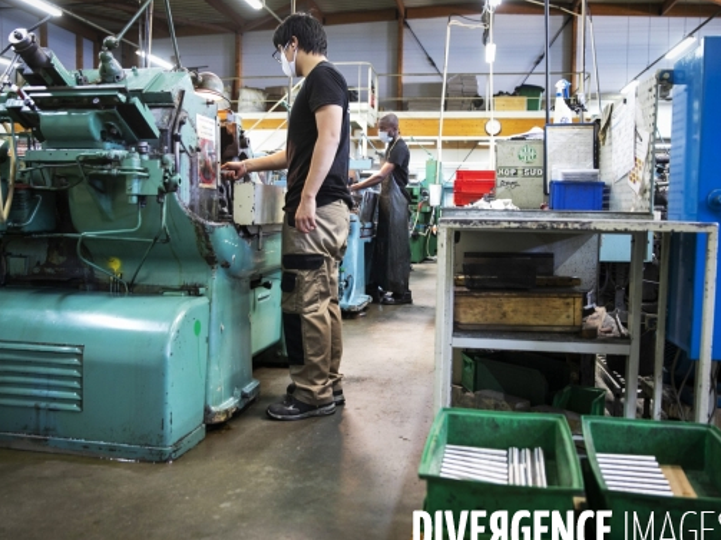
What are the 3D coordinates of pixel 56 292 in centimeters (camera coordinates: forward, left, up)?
(211, 107, -8)

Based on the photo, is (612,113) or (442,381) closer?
(442,381)

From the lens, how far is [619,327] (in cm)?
211

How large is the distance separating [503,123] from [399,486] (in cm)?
910

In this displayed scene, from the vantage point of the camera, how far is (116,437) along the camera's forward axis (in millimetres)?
1909

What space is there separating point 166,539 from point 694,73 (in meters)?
1.91

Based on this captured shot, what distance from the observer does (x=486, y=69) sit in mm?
12468

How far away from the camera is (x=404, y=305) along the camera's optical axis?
5098mm

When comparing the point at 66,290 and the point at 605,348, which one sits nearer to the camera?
the point at 605,348

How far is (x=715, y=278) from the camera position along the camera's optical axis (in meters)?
1.66

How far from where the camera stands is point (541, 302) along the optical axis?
1.92m

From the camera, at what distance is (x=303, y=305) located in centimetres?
223

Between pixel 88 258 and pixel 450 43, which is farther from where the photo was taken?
pixel 450 43

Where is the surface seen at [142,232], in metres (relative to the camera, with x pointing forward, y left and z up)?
(2.07, 0.75, 0.13)

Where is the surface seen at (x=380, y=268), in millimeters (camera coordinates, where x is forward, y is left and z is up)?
(4884, -162, 12)

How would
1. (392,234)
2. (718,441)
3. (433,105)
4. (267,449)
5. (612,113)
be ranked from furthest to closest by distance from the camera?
(433,105) → (392,234) → (612,113) → (267,449) → (718,441)

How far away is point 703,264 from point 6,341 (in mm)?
2130

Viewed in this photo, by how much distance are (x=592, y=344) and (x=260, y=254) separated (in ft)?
4.51

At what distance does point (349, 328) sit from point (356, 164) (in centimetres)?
120

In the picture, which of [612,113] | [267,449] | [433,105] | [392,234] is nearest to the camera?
[267,449]

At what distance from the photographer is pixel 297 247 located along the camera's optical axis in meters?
2.21

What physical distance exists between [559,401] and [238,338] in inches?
48.4

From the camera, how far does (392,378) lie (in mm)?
2941
